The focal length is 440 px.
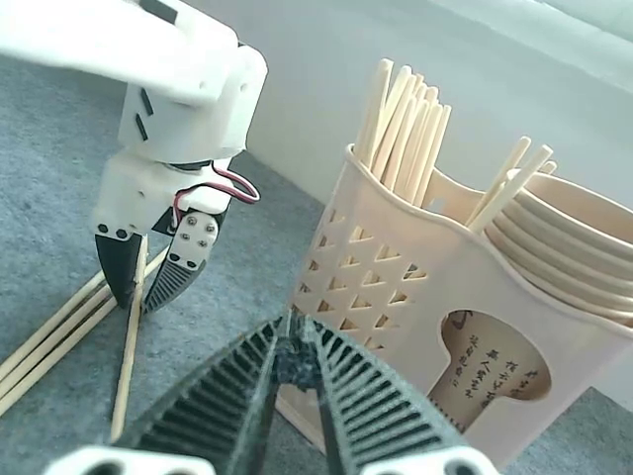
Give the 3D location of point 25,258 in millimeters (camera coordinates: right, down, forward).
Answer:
(-196, 13, 289)

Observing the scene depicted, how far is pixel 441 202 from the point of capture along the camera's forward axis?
26.4 cm

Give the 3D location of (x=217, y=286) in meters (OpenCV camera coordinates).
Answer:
(-0.084, 0.037, 0.340)

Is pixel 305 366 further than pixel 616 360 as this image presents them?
No

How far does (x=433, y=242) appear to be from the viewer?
0.191 meters

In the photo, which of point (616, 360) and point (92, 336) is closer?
point (616, 360)

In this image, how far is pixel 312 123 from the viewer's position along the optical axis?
533 mm

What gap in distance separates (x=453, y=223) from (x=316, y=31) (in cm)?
39.9

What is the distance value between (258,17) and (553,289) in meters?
0.497

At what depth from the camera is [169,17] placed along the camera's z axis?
0.613 ft

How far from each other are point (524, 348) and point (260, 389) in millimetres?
134

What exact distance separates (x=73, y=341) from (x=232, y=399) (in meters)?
0.206

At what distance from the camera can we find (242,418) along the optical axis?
87 millimetres

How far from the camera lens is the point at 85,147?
43.3cm

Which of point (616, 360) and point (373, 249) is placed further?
point (373, 249)

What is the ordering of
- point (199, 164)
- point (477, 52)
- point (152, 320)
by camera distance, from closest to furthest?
point (199, 164), point (152, 320), point (477, 52)

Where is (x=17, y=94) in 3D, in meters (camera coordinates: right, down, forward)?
(-0.329, -0.152, 0.471)

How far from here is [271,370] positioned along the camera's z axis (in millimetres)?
102

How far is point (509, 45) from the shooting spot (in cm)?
40.5

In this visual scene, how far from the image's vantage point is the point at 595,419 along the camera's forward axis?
39.0 centimetres

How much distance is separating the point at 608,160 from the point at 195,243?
35.2 centimetres

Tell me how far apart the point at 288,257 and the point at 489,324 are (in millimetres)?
246

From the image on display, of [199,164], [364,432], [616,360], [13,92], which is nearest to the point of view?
[364,432]
